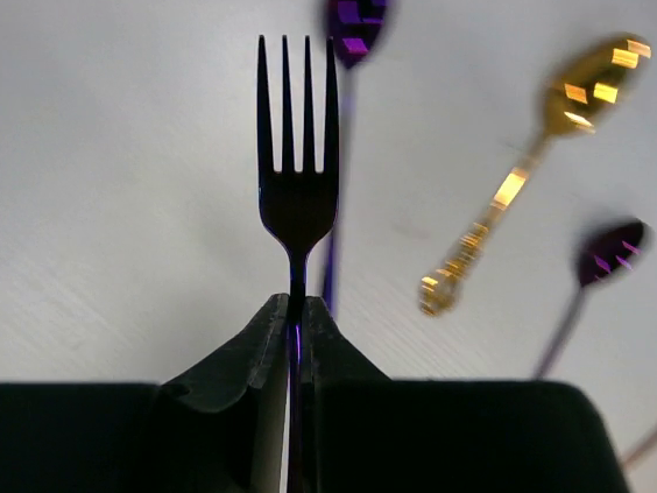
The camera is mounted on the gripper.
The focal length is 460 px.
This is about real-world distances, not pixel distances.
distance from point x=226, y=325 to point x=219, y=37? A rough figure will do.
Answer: Roughly 159 mm.
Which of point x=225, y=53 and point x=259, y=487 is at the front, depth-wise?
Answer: Point x=259, y=487.
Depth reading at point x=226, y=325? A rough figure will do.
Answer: Roughly 265 mm.
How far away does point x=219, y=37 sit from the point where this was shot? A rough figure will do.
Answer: Roughly 241 mm.
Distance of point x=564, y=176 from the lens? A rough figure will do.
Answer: Roughly 304 mm.
